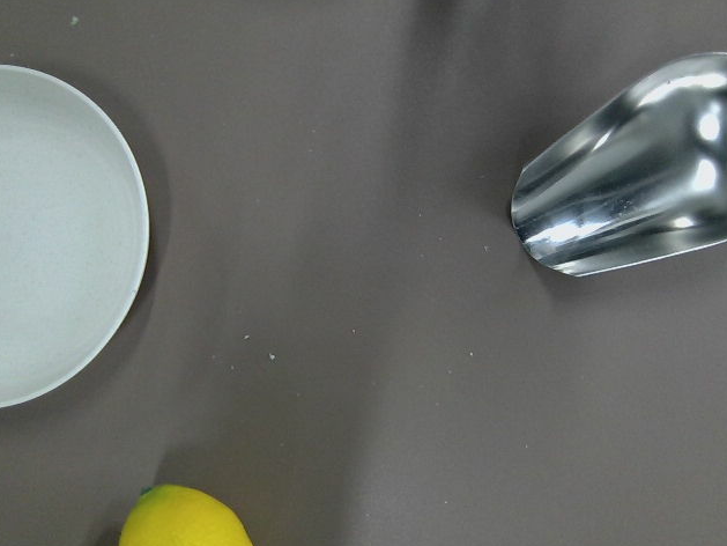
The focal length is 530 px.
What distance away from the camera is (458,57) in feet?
1.070

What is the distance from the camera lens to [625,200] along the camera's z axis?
297 mm

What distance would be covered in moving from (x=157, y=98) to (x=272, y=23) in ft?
0.281

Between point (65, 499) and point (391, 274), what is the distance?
241mm

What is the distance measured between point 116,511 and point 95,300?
0.129 m

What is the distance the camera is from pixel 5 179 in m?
0.332

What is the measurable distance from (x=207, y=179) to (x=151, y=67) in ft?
0.264

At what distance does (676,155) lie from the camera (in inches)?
11.47

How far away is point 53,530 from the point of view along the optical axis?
32.5 cm

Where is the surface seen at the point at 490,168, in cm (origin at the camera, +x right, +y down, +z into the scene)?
(7.7, -6.3, 32.3)

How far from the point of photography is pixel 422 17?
1.077 ft

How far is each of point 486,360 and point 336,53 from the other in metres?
0.208

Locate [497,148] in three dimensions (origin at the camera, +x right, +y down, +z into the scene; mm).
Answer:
(81, -75, 323)

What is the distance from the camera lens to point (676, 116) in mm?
290

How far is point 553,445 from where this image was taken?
12.37 inches

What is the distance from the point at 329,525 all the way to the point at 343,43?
292 mm

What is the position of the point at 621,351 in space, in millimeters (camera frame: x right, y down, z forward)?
(152, 46, 315)

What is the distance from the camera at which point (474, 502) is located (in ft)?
1.032
